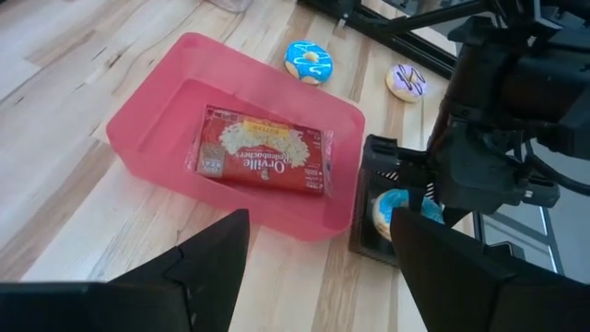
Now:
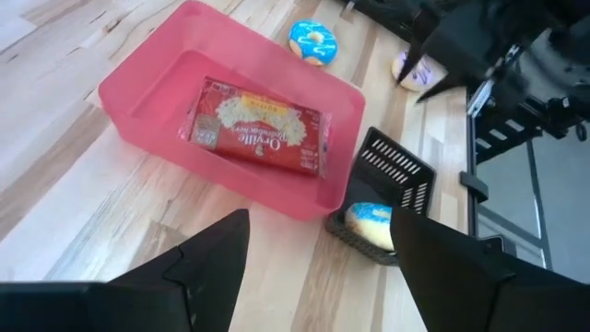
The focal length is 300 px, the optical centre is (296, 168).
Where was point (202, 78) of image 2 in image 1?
[203, 107]
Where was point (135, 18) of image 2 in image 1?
[135, 51]
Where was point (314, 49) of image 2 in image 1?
[310, 69]
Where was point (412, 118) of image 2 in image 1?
[411, 128]
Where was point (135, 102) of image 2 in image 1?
[140, 135]
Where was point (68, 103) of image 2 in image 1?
[75, 141]
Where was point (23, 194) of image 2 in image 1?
[36, 235]
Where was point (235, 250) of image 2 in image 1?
on the gripper
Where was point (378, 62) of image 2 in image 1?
[373, 76]
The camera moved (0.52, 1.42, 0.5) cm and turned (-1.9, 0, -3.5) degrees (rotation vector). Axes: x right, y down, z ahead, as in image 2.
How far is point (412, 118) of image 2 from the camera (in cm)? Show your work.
In image 1: (411, 128)
Lens distortion: small
Without the rotation = (411, 128) rotated by (1.9, 0, 3.5) degrees = (414, 125)
Parallax in y = 125 - 118 = 7 px, too small to triangulate
Depth ≈ 53.1 cm
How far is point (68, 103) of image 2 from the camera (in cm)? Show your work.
In image 1: (75, 141)
Lens distortion: small
Without the rotation = (75, 141) rotated by (1.9, 0, 3.5) degrees = (76, 117)
Parallax in y = 117 - 103 = 14 px
Pixels from centre = 117 - 168 = -51 px
Depth = (focal length * move down - pixels from centre * move ahead) / parallax = (300 * 1.42 - (-51) * 0.5) / 14 = (426 - (-25.5)) / 14 = 451.5 / 14 = 32.2 cm
